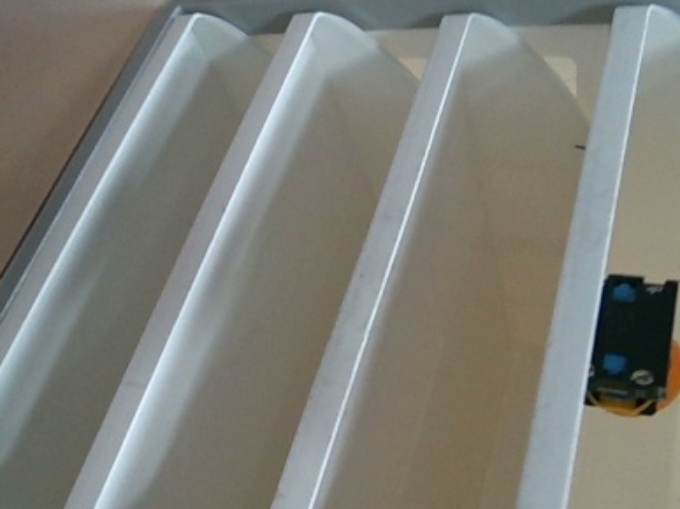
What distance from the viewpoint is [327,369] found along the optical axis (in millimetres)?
215

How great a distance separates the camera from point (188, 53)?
33.2 cm

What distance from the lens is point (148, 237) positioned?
0.317 metres

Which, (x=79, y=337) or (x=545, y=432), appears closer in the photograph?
(x=545, y=432)

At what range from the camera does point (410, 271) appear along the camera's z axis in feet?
0.839

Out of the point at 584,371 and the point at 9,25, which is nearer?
the point at 584,371

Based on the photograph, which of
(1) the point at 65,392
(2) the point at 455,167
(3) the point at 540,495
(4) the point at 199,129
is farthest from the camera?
(4) the point at 199,129

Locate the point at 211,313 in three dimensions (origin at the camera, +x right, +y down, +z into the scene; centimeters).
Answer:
(-4.9, 2.3, 25.7)

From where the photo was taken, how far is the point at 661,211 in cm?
33.5

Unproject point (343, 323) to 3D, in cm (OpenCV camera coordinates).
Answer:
(0.1, 2.3, 22.3)

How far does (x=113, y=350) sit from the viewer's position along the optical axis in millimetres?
300

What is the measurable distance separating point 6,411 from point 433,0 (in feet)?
0.788

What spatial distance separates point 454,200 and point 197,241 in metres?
0.115

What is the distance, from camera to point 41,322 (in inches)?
10.54

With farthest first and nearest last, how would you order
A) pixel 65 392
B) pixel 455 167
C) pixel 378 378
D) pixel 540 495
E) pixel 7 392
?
pixel 455 167 > pixel 65 392 > pixel 7 392 > pixel 378 378 > pixel 540 495

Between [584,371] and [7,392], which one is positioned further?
[7,392]

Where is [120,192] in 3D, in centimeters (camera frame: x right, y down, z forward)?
(-9.8, -2.8, 30.1)

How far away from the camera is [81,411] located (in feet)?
0.936

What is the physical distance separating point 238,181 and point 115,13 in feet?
0.377

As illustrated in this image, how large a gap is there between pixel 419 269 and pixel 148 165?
0.452ft

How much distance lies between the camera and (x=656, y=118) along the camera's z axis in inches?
11.55

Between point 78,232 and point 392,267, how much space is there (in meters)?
0.137

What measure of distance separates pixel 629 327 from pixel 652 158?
121 mm
